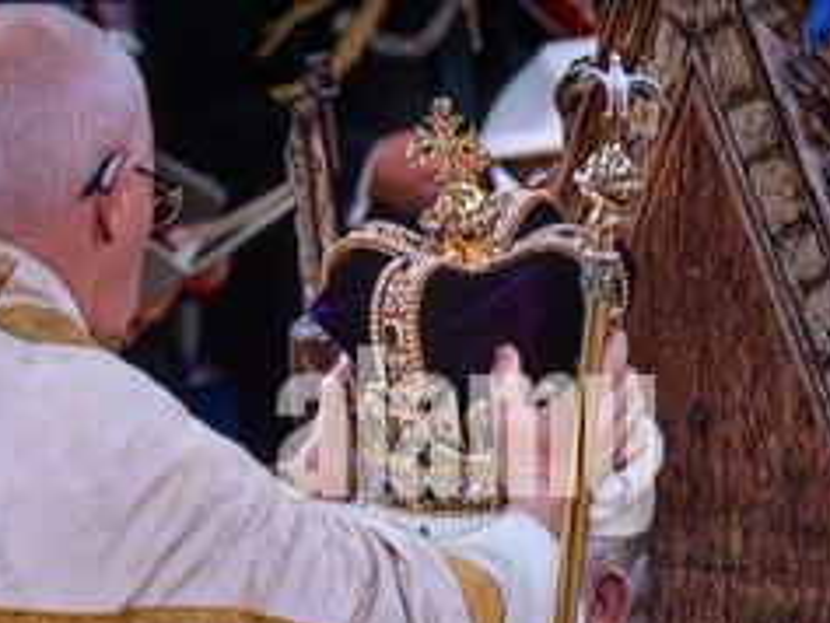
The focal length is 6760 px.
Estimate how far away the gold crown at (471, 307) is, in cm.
561.3
